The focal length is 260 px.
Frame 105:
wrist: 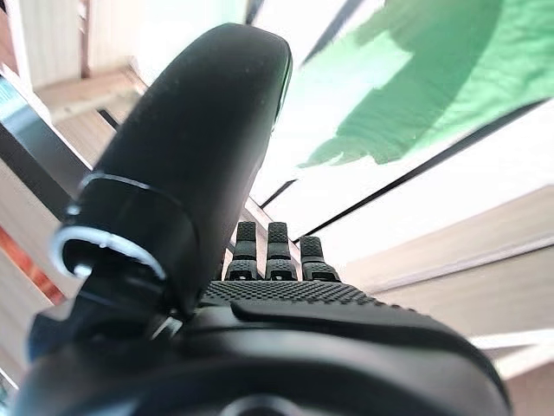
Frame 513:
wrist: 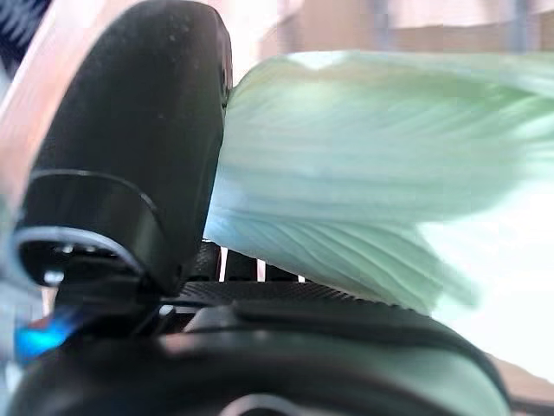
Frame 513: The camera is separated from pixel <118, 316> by 0.050 m.
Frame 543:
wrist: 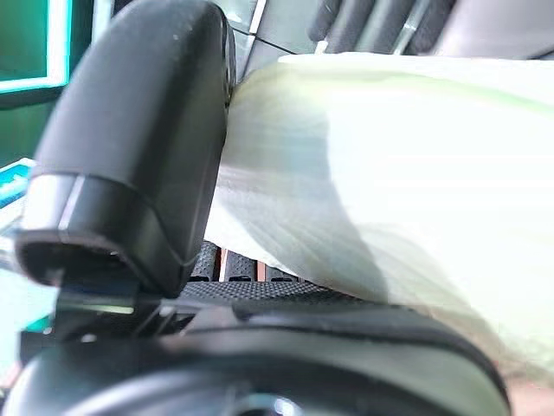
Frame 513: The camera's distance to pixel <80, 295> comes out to 0.051 m.
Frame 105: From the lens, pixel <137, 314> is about 0.050 m away.
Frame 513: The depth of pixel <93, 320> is 0.050 m.
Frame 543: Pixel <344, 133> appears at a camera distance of 0.082 m.
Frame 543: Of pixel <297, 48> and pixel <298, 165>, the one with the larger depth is pixel <297, 48>.
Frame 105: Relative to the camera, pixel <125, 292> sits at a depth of 0.051 m.
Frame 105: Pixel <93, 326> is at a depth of 0.049 m.
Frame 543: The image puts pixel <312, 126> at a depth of 0.084 m.
